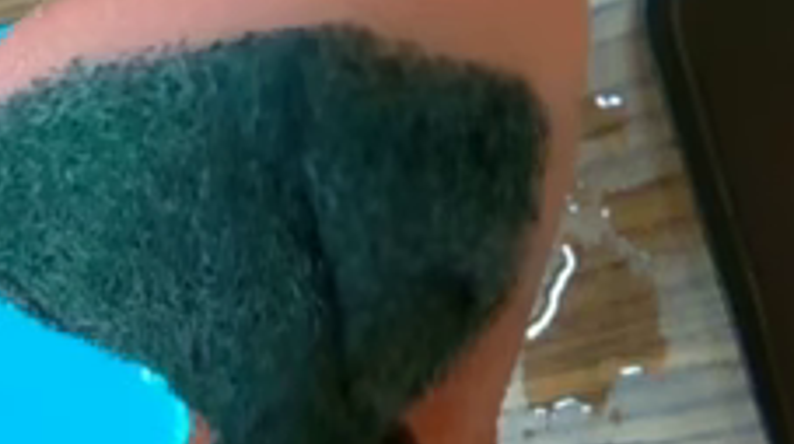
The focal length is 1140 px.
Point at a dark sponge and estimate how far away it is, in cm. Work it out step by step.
Location: (239, 204)
Edge pixels: (103, 65), (458, 348)
Apparent span = √((458 - 103)² + (348 - 65)²) = 454 px
Real span ≈ 3.4 cm
Distance = focal length · real span / apparent span = 1140 · 3.4 / 454 = 8.5 cm
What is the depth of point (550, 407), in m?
0.309
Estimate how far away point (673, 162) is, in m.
0.299
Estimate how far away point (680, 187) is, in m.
0.299
